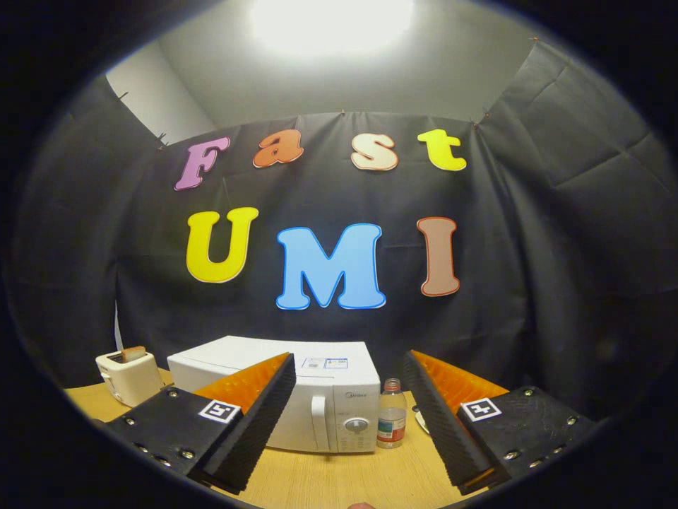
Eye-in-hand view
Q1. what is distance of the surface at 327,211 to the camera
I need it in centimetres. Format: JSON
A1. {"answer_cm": 76.0}

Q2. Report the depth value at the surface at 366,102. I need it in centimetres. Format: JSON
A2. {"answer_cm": 153.5}

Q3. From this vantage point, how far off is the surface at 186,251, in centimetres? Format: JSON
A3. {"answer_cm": 74.0}

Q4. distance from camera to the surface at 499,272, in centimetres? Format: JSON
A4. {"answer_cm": 63.7}

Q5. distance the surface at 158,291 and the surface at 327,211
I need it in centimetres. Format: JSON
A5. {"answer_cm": 74.4}

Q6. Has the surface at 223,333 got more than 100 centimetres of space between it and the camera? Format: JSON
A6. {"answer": false}

